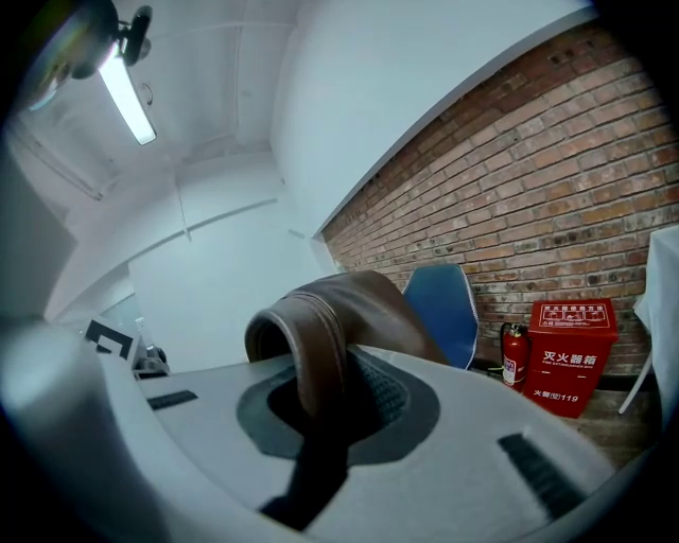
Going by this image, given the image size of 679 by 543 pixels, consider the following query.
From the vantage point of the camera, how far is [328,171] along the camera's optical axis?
1.127m

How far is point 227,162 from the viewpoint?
171.6 cm

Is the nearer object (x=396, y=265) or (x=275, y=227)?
(x=396, y=265)

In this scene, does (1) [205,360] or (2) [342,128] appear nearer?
(2) [342,128]

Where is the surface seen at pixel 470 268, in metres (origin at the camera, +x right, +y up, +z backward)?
(0.651, 0.001, -0.673)

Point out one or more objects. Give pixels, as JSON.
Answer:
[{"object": "bag", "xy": [366, 308]}]

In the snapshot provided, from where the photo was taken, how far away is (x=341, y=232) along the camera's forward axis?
1623 mm

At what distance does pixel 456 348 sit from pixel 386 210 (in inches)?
34.77

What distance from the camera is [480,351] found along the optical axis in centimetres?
73.5

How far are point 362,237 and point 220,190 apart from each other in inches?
75.72

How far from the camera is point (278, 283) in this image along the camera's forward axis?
1852mm

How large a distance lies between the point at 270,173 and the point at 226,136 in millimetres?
823

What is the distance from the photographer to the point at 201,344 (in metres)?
1.380

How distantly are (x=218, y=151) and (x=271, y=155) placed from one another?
2.590ft

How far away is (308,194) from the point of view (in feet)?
5.188

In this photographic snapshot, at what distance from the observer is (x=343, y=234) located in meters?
1.609

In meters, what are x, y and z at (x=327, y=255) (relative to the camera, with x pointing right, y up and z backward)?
(-0.168, 0.182, -2.069)

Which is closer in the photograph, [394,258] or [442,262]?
[442,262]
